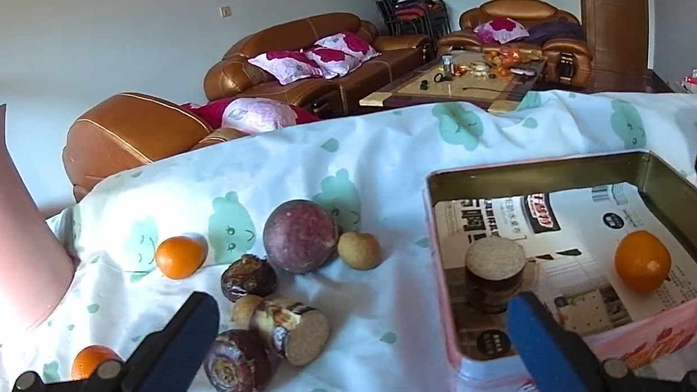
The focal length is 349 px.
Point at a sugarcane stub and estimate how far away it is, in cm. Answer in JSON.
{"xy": [495, 274], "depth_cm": 16.9}
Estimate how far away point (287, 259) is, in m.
0.222
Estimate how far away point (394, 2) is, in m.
3.700
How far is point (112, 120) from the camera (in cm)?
98.8
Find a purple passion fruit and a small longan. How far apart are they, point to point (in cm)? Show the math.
Purple passion fruit: at (301, 236), depth ≈ 22.1 cm
Small longan: at (359, 248), depth ≈ 22.5 cm
Difference in the image plane ≈ 3.8 cm
Depth difference = 22.5 - 22.1 = 0.4 cm
Total distance = sqrt(difference in the image plane^2 + depth difference^2) = sqrt(3.8^2 + 0.4^2) = 3.8 cm
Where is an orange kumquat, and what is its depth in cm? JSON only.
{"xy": [642, 261], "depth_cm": 15.0}
